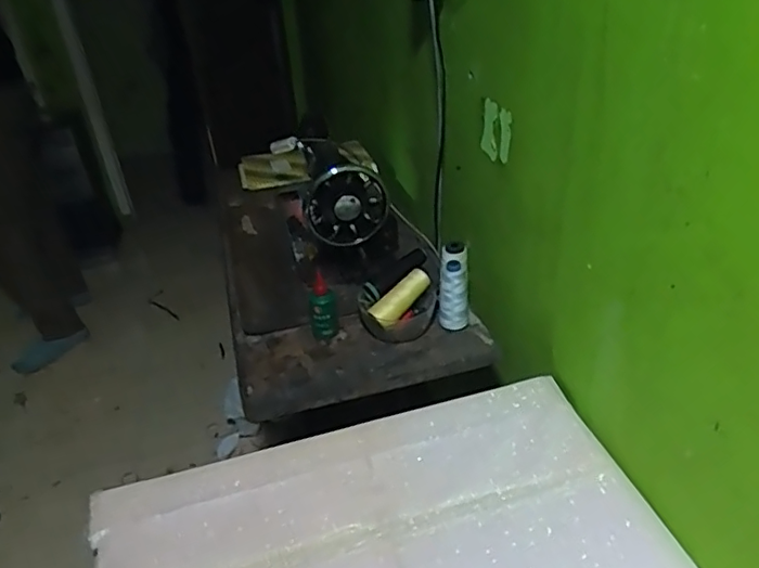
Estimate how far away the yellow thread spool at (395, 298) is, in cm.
96.2
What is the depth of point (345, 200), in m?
0.973
